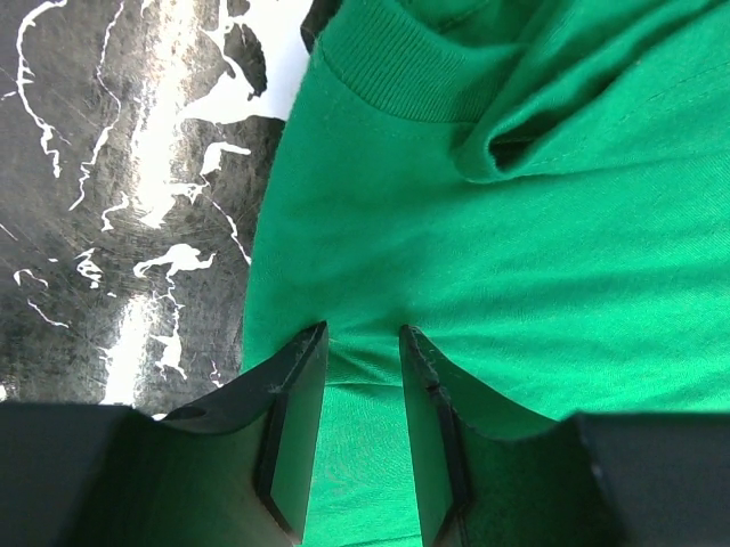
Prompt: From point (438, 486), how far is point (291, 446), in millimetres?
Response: 34 millimetres

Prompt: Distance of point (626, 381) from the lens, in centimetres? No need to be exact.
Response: 18 centimetres

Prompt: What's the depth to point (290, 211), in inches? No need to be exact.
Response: 5 inches

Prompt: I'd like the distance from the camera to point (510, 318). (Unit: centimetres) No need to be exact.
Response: 15 centimetres

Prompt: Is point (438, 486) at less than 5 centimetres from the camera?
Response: no

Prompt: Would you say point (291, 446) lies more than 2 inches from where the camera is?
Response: yes

